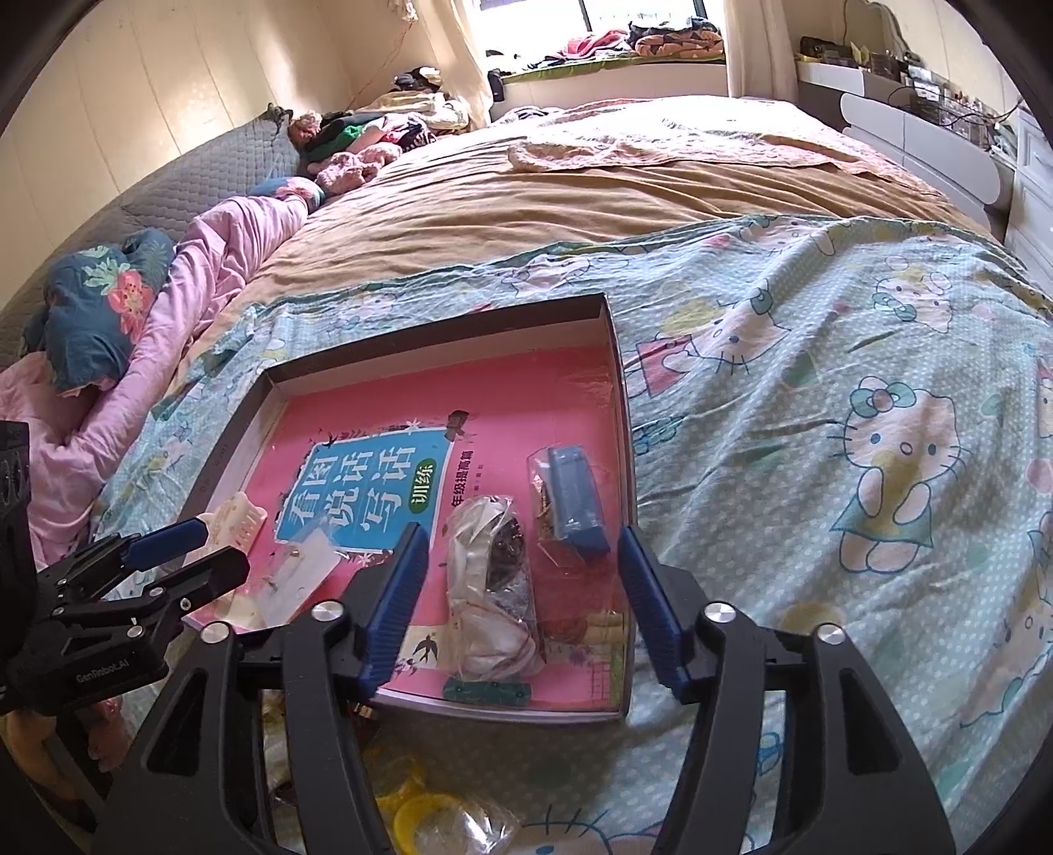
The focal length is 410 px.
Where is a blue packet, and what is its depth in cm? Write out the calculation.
Pixel: (576, 497)
Edge pixels: (553, 447), (577, 556)
Span in pixels = √((577 − 553)² + (556 − 447)²) = 112 px
Real span ≈ 4.6 cm
Distance = focal length × real span ÷ span in pixels = 410 × 4.6 ÷ 112 = 16.8 cm
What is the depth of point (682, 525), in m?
0.163
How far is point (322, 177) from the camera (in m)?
1.186
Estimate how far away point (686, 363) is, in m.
0.220
